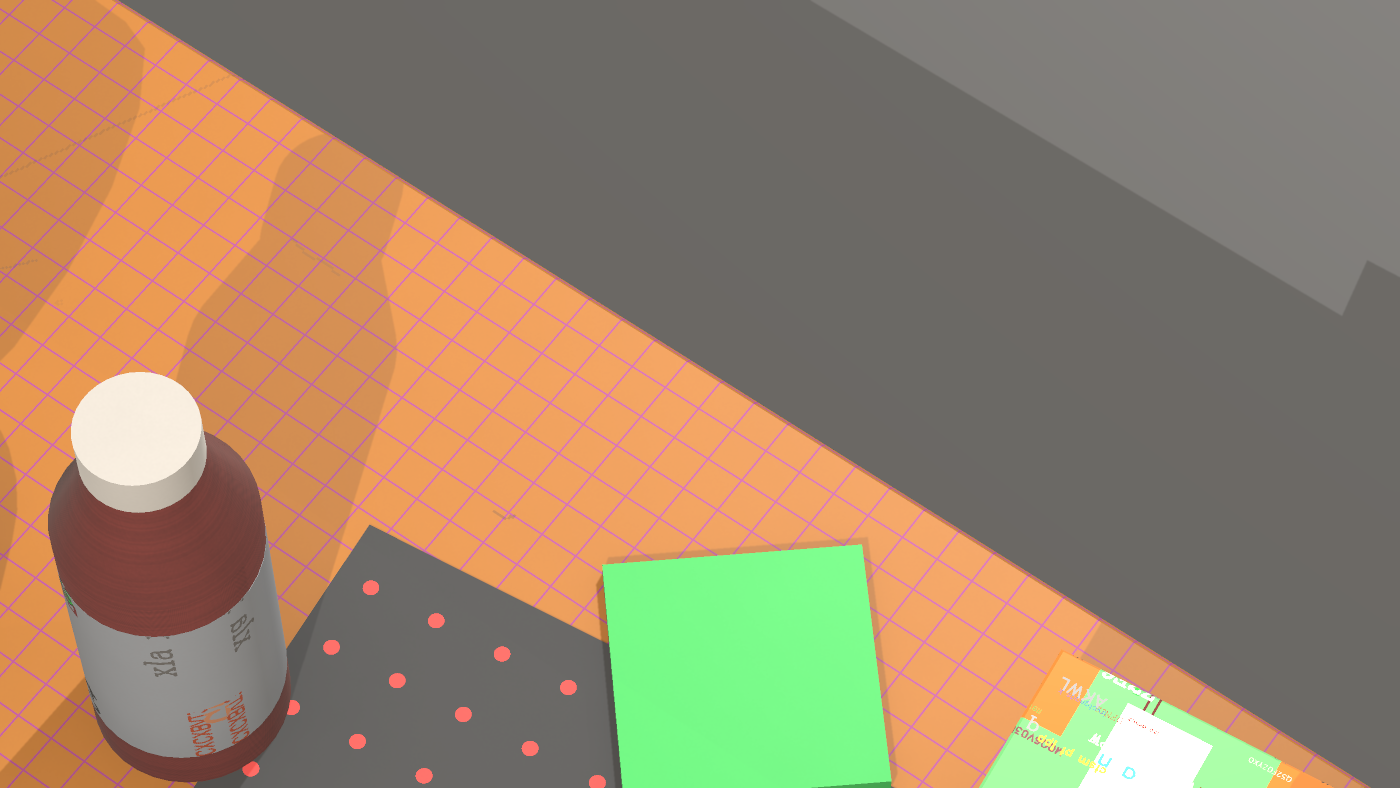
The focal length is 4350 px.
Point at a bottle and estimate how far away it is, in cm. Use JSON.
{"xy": [169, 583], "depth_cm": 101.9}
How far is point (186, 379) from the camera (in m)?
1.166
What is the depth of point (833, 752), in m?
1.107
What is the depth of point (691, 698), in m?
1.115
